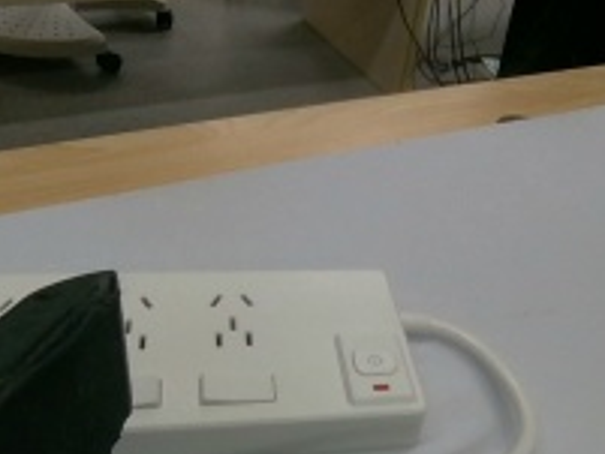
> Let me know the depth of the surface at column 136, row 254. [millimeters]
355 mm
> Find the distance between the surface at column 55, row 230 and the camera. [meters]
0.363 m
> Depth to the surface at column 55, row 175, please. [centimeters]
43.6 cm
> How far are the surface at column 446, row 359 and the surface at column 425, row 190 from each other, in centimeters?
14.4 cm
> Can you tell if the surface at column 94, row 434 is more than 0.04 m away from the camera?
yes
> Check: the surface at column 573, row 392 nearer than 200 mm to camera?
no
